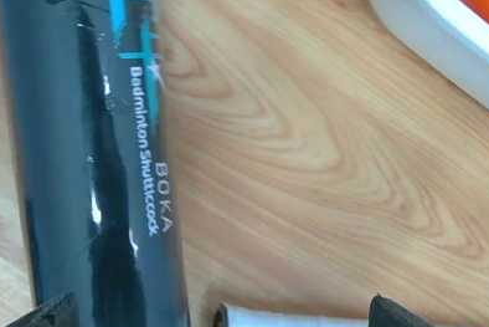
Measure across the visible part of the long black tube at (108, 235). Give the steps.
Real size ~ 5.8 cm
Opposite edges: (29, 246), (176, 227)
Apparent size = sqrt((176 - 29)**2 + (246 - 227)**2) = 148 px
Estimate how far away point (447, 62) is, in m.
0.258
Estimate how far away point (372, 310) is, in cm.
14.8
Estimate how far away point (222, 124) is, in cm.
27.1
